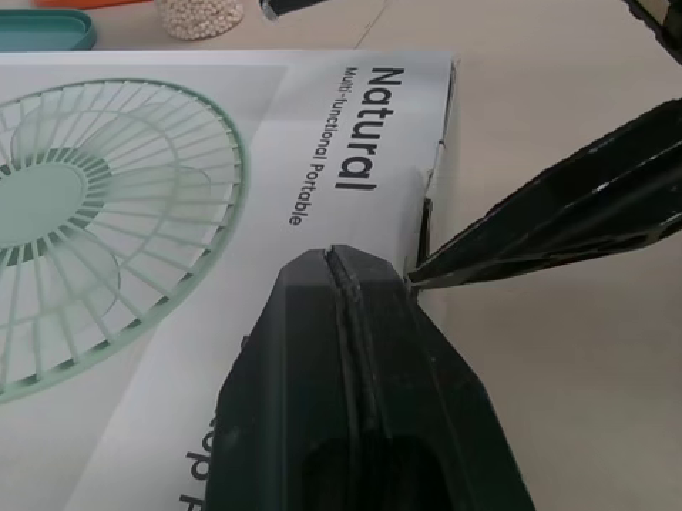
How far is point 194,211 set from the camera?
0.398ft

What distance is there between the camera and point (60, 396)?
0.10m

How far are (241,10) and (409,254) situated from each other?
30.8 cm

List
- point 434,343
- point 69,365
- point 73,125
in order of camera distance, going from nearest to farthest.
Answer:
point 434,343, point 69,365, point 73,125

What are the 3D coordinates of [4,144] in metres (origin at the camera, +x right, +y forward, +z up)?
(-0.091, 0.143, 0.030)

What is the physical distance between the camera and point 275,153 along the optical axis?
13.0 cm

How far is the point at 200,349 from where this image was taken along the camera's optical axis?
0.336 ft

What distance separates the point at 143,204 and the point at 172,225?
0.035 ft

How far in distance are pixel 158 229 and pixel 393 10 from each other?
27.9 cm

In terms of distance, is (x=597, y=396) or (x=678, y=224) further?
(x=597, y=396)

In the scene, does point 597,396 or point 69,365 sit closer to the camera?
point 69,365

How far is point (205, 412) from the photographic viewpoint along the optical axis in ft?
0.31

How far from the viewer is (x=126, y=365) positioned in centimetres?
10.1

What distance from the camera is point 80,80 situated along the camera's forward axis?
16.0cm

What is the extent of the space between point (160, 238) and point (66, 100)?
0.07 m

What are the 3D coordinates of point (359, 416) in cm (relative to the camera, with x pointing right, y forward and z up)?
(0.2, 6.1, -1.7)

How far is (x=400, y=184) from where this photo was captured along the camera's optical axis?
4.90 inches

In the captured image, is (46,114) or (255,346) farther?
(46,114)

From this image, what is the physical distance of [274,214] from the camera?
12.0 cm

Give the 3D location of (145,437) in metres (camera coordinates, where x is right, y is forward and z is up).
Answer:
(-0.033, 0.092, -0.030)

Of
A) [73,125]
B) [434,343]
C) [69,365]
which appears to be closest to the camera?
[434,343]

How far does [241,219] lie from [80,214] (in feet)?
0.12

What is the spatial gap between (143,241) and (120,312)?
1.7 centimetres
